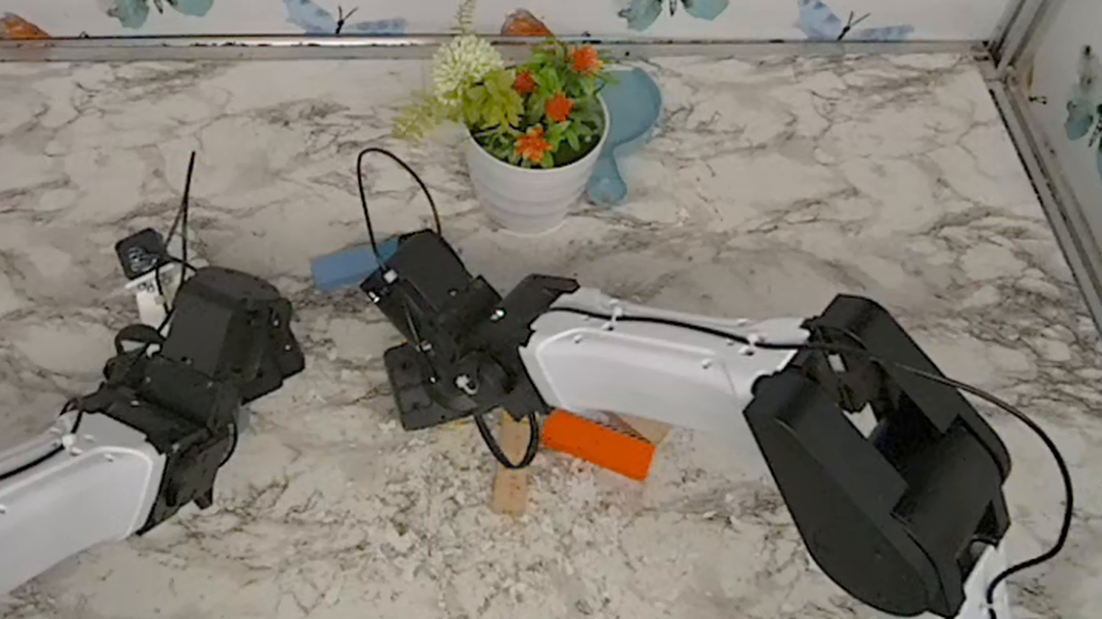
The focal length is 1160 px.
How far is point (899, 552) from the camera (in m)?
0.526
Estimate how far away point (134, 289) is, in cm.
82.0
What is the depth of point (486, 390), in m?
0.718
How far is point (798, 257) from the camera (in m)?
1.076
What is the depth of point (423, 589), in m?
0.878
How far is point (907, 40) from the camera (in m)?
1.278
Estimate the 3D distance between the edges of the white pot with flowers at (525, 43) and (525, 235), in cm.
19.1
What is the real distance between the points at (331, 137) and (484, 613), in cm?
49.0
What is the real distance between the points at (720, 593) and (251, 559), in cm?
35.8
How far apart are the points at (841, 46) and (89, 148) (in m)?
0.815
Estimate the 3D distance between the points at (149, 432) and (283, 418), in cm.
32.2
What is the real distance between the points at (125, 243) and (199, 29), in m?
0.485
